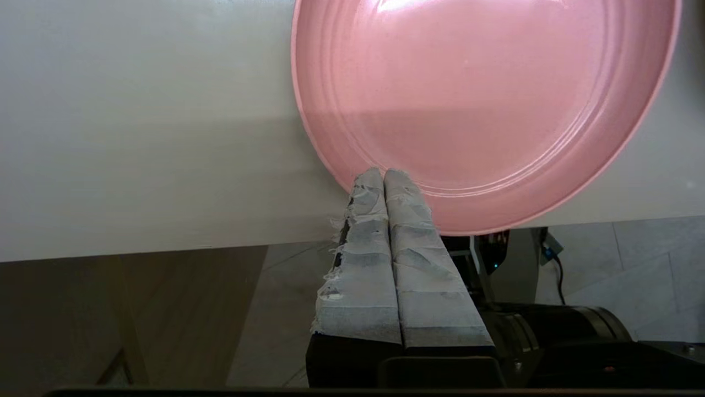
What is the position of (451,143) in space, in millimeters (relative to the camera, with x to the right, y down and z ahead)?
(63, -38, 228)

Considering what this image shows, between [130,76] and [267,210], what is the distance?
0.366ft

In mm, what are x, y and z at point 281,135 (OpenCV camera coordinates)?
(-44, -42, 223)

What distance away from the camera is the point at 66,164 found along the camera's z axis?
220 millimetres

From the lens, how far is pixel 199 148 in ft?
0.73

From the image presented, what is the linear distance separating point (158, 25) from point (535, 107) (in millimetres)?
226

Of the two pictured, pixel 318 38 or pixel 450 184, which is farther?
pixel 450 184

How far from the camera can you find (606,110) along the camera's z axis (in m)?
0.21

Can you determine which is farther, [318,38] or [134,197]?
[134,197]

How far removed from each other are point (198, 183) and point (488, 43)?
199 mm

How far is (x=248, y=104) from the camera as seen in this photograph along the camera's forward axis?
21.5cm

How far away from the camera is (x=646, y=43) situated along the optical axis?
19.5cm

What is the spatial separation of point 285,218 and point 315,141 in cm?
7.3

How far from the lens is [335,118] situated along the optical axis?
0.677 ft

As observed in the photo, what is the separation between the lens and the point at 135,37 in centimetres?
19.7

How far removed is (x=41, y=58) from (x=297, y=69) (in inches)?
5.79

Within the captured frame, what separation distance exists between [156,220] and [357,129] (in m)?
0.15

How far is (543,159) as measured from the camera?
0.23 meters

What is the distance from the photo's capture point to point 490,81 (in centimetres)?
21.6

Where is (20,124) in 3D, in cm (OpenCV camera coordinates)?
(-19.7, -4.7, 21.0)
